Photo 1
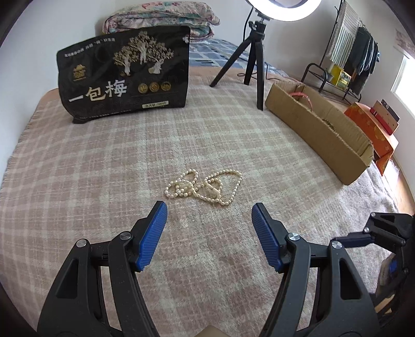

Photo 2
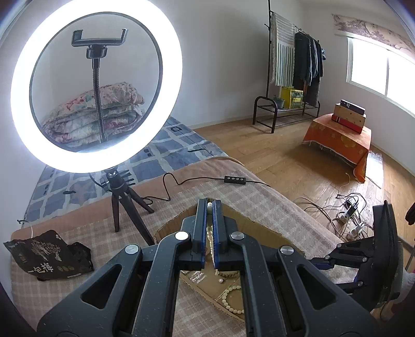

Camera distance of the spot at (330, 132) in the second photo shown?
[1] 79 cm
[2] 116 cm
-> 2
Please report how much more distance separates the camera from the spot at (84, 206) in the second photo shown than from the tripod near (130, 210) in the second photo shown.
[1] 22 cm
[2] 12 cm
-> 2
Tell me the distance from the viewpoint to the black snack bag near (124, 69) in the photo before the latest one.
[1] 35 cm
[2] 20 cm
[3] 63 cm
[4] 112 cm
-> 2
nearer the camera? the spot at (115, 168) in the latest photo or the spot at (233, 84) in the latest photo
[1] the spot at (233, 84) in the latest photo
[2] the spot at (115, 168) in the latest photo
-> 2
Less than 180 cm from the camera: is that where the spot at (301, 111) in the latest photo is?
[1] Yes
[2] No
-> 2
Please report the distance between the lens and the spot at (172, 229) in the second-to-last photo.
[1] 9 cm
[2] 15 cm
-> 2
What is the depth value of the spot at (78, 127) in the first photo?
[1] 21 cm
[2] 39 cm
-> 1
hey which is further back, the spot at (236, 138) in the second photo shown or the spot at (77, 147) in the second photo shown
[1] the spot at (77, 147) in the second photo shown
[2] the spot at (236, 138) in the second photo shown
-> 2
